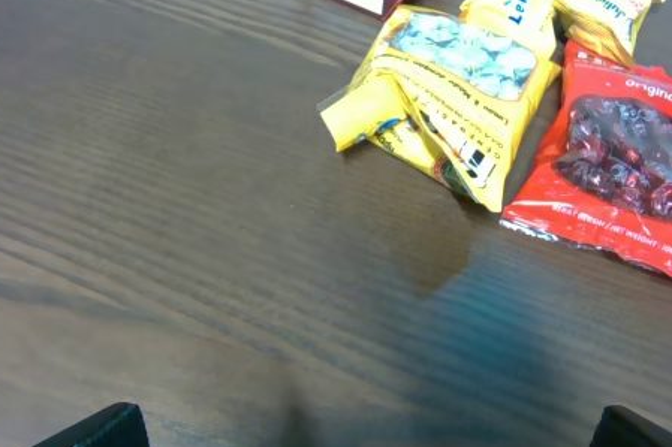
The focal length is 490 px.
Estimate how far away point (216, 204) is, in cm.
23.0
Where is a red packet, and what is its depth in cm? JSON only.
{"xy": [626, 192], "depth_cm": 22.8}
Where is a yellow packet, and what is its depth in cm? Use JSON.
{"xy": [440, 99], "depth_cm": 22.2}
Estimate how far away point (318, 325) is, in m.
0.204
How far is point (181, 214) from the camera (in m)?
0.225
